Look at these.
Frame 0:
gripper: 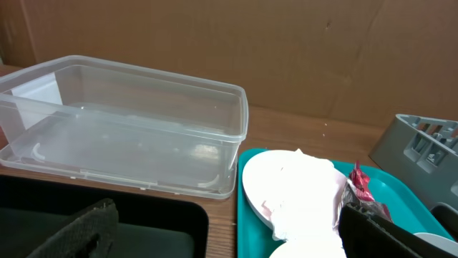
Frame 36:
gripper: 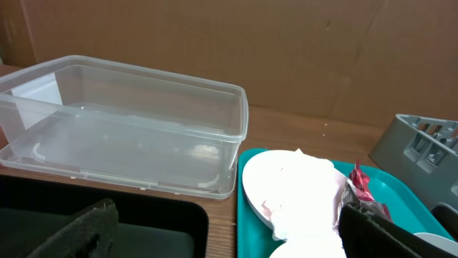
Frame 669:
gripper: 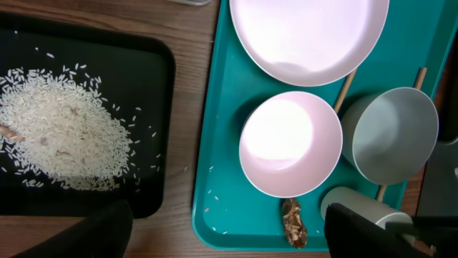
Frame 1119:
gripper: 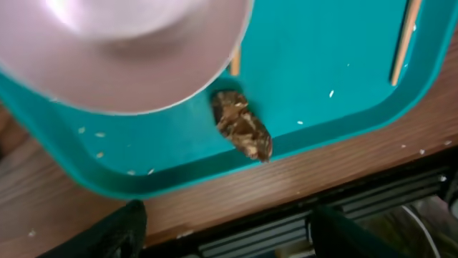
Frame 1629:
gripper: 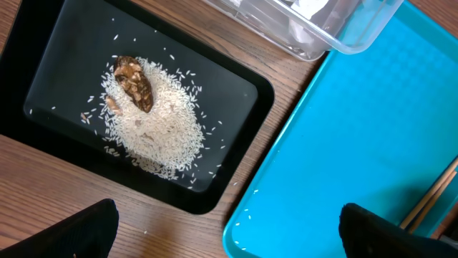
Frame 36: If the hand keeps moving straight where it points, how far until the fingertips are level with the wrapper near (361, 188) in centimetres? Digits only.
19
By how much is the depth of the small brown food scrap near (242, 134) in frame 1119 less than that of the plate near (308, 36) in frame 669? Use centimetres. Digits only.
10
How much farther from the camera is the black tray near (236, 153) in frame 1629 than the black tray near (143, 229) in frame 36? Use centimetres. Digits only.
5
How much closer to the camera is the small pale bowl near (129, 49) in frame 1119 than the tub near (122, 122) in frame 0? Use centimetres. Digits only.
11
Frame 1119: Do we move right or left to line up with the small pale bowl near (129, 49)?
left
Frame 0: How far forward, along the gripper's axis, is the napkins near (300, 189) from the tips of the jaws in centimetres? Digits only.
21
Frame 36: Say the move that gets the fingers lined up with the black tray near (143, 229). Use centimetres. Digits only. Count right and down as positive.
[-10, 14]
